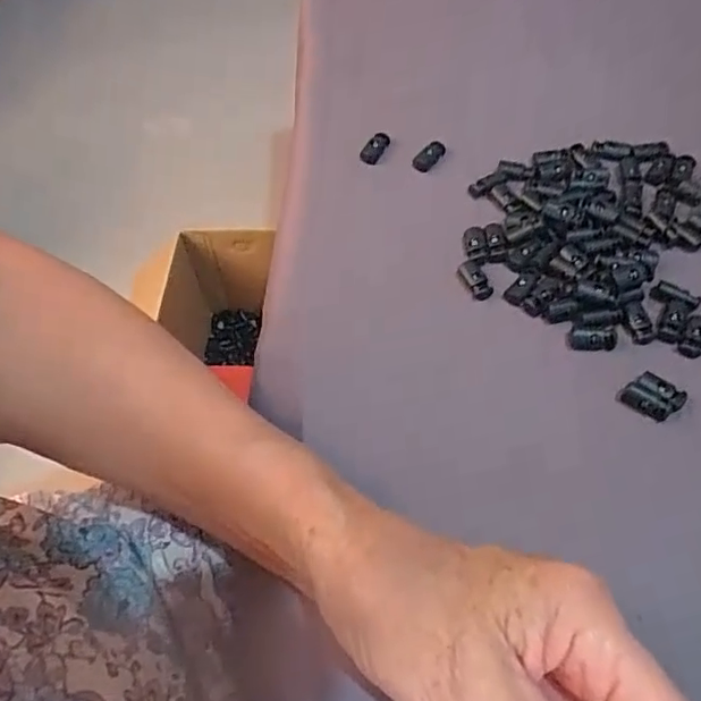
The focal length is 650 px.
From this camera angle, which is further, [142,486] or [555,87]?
[555,87]

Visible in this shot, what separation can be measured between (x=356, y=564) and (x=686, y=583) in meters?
0.566

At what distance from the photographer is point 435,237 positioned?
401mm

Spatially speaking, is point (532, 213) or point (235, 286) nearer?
point (532, 213)

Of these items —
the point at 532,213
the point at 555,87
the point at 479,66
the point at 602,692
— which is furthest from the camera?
the point at 555,87

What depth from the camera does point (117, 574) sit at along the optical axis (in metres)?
0.293

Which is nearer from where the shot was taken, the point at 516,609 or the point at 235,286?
the point at 516,609

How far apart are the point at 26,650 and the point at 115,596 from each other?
0.152ft

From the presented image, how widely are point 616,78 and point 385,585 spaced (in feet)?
2.009

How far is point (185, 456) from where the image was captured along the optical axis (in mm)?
246

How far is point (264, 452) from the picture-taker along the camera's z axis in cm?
23.2

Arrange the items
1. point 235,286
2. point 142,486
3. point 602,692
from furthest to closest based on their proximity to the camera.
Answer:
point 235,286, point 142,486, point 602,692

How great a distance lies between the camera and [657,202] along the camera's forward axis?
1.153ft

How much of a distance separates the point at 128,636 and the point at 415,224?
0.269 m

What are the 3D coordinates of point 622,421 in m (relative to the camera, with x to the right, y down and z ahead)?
(0.186, 0.049, 0.445)

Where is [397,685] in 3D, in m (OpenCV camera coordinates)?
(0.014, 0.097, 0.188)

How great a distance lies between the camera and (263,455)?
0.760 ft

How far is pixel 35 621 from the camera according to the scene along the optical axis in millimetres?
249

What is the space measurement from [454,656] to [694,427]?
1.676ft

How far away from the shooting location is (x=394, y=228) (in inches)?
15.56

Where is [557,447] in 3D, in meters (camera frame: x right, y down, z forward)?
(0.147, 0.069, 0.461)

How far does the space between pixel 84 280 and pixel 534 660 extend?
24.1cm

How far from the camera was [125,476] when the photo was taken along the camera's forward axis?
0.879 ft
